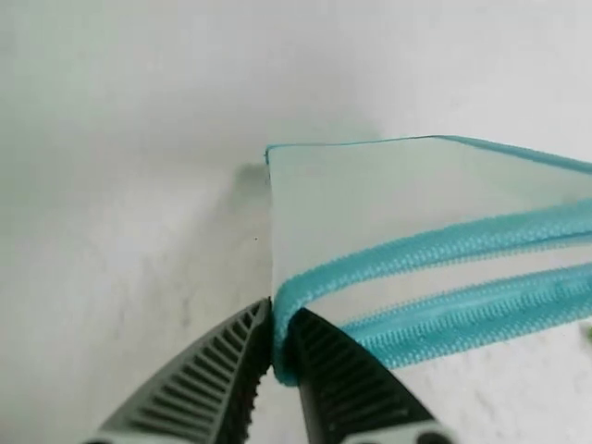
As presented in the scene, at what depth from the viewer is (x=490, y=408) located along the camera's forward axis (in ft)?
1.048

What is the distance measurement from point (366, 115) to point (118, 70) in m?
0.200

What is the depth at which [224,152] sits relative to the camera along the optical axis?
0.326 m

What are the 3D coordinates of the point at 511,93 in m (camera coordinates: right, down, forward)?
(0.189, -0.113, 0.368)

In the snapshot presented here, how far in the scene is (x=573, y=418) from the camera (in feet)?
1.082

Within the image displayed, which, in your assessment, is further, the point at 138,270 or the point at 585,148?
the point at 585,148

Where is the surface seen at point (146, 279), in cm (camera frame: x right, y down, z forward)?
(-10.7, 4.1, 30.1)

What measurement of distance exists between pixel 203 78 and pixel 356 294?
0.207 m

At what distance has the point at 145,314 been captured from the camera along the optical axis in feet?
0.973

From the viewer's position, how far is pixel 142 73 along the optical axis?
0.329 meters

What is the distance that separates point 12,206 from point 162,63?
0.154 metres

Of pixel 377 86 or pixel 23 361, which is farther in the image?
pixel 377 86

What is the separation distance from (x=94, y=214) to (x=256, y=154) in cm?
12.7

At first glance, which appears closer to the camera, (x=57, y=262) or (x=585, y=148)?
(x=57, y=262)

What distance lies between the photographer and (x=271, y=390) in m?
0.296

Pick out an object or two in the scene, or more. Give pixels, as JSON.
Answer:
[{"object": "zipper", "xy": [444, 287]}]

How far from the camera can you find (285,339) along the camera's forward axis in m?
0.124

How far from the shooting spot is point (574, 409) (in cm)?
33.1
